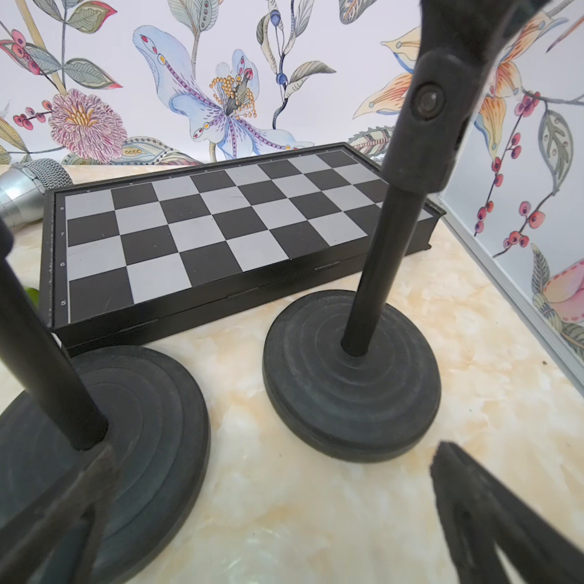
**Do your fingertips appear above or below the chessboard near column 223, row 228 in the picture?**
below

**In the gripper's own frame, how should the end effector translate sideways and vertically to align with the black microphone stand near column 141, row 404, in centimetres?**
7.4 to the left; 4.8 down

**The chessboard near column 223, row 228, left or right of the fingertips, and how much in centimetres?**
4.5 to the left

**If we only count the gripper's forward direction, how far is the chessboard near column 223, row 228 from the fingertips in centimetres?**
19.7

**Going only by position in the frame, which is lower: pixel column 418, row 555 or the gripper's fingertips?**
pixel column 418, row 555

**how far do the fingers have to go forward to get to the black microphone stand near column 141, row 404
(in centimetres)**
6.9

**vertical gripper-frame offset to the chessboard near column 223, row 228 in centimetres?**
0.3 up

